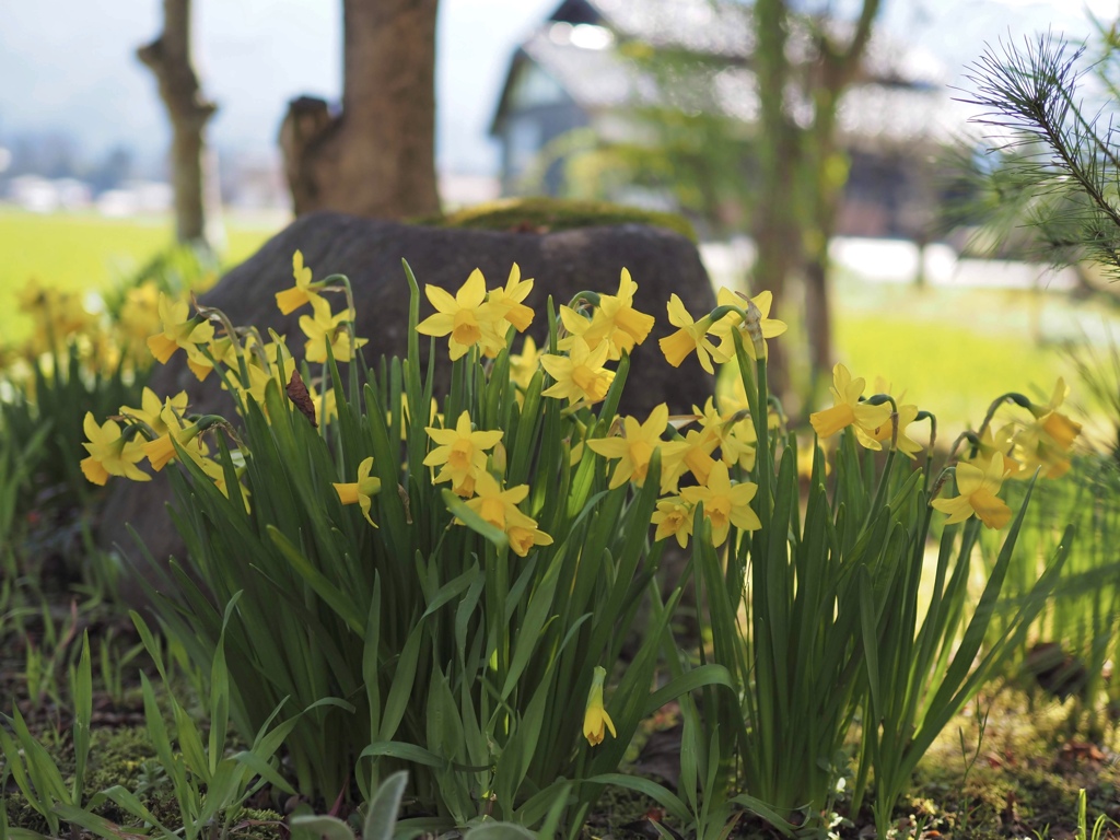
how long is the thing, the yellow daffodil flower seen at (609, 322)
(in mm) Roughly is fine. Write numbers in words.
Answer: sixty-three millimetres
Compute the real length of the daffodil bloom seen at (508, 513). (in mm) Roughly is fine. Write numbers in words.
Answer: fifty-three millimetres
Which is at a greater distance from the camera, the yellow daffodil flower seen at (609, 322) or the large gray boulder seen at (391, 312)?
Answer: the large gray boulder
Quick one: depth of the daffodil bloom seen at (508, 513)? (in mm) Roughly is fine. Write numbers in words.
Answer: eight hundred eighty-five millimetres
